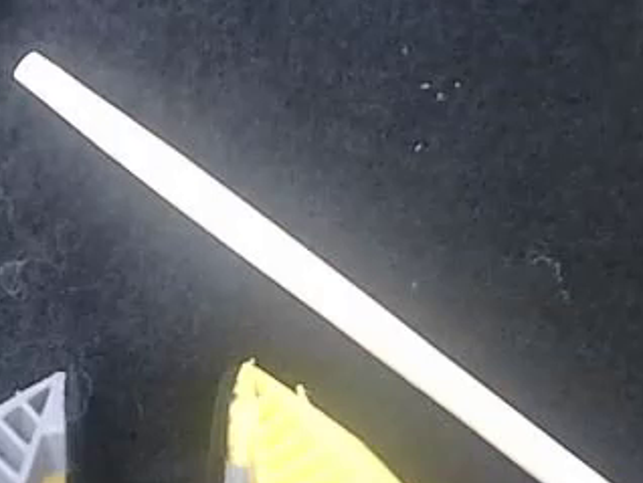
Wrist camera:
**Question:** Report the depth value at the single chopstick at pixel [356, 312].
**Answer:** 12.8 cm

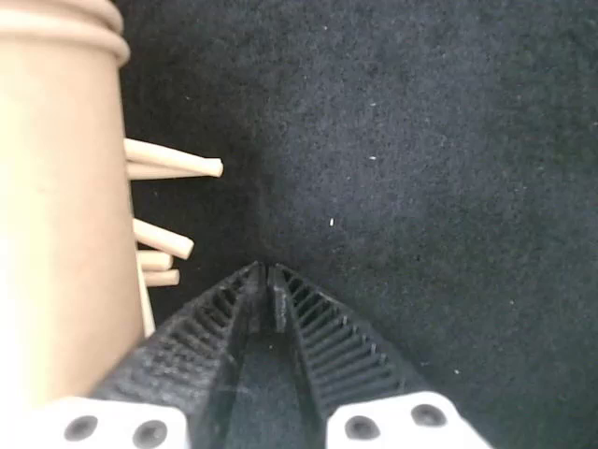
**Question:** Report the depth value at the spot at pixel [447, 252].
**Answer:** 14.7 cm

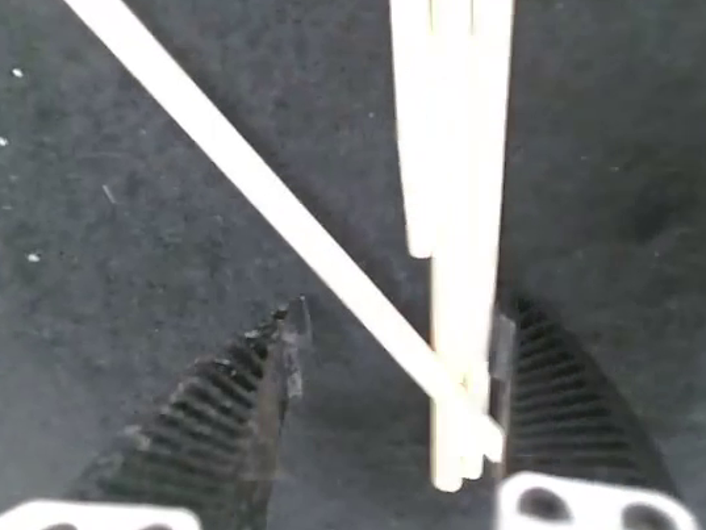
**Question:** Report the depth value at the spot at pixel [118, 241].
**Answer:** 11.4 cm

